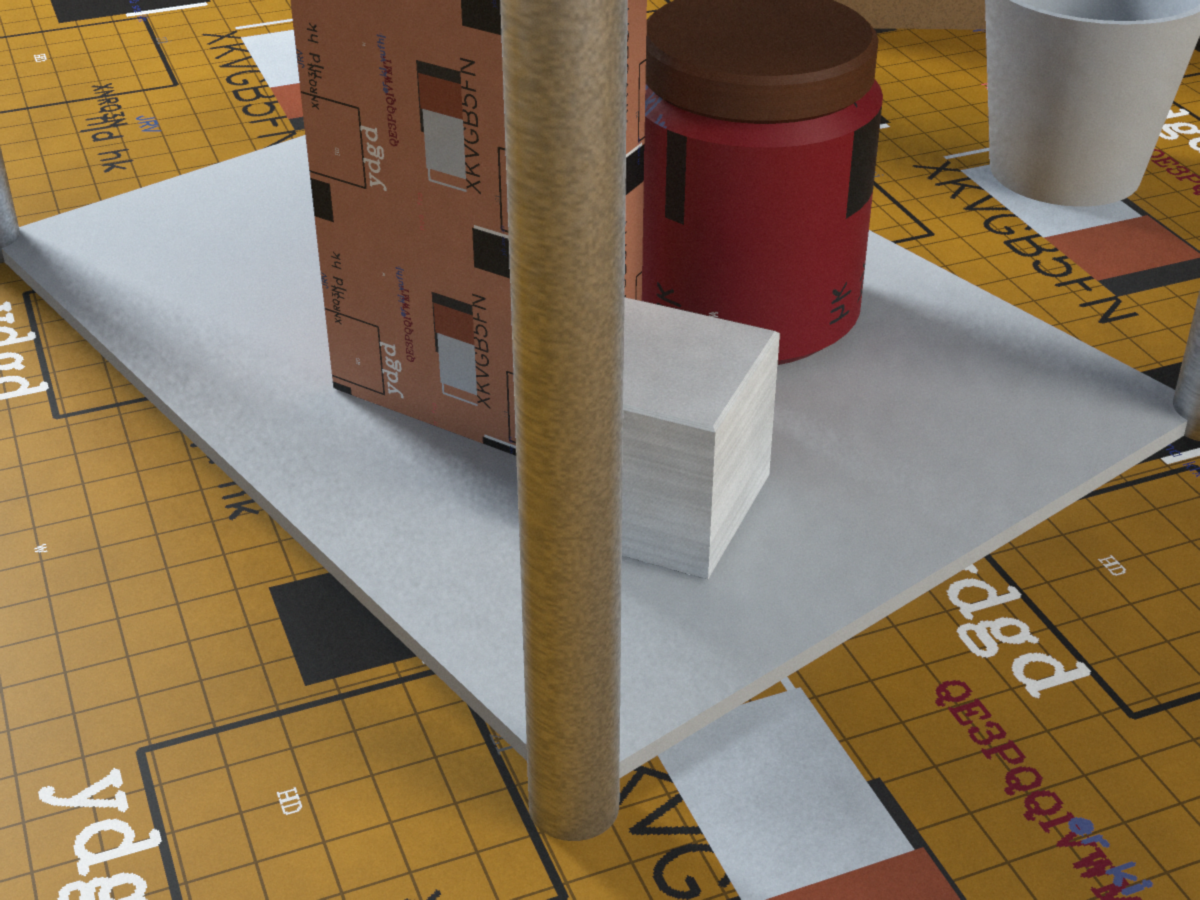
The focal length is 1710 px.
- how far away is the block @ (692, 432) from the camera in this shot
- 43.9 cm.
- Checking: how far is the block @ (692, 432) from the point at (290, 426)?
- 14.6 cm.
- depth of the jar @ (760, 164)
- 50.2 cm.
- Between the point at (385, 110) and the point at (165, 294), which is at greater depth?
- The point at (165, 294).
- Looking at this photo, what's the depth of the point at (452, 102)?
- 45.3 cm.
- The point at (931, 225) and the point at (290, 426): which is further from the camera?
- The point at (931, 225).
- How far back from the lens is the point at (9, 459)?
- 52.0 cm.
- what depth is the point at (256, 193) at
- 64.7 cm.
